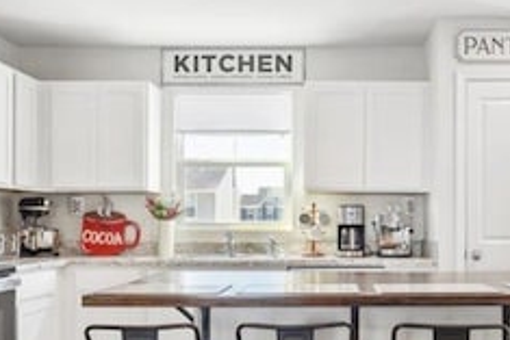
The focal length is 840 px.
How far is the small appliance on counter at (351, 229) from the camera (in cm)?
591.0
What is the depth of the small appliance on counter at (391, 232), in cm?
589.1
